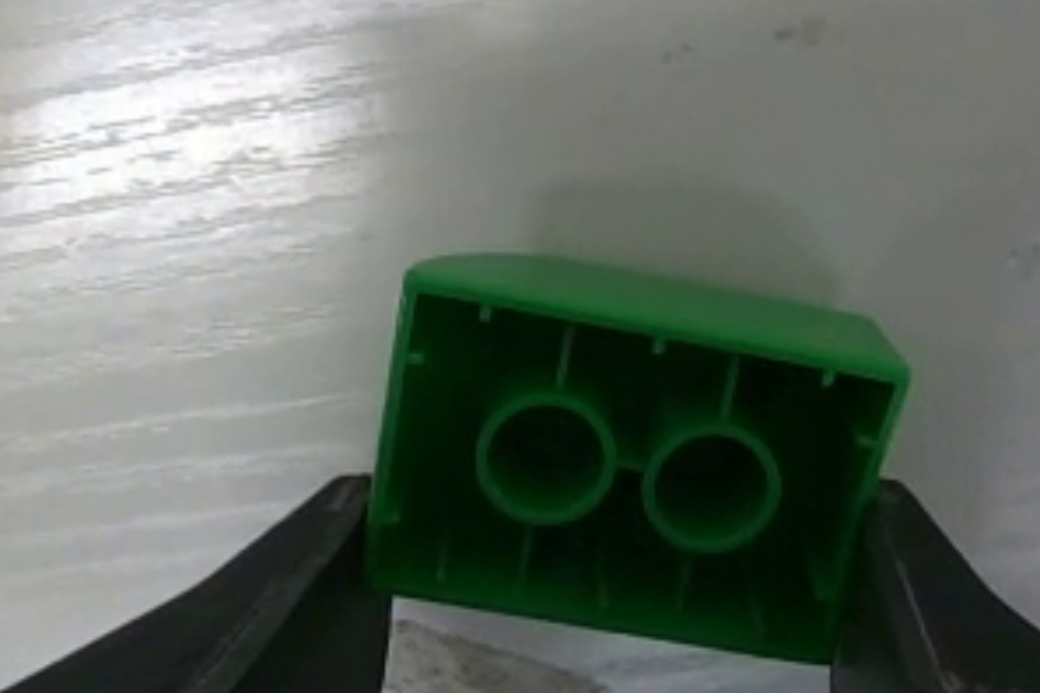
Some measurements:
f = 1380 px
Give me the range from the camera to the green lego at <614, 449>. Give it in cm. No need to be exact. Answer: I'd say 13cm.
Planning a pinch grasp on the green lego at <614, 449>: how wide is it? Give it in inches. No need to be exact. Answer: About 2in, judging by the image.
